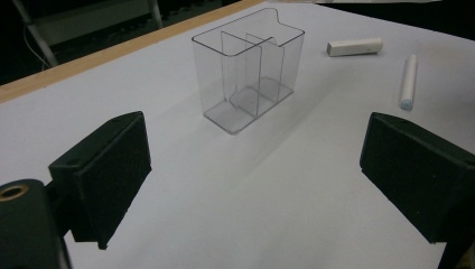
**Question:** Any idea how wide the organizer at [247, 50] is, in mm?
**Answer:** Approx. 134 mm.

